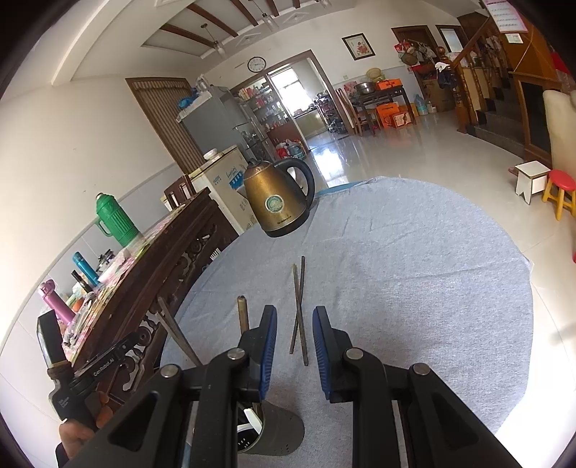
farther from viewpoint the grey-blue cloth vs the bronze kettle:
The bronze kettle.
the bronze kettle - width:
20.4 cm.
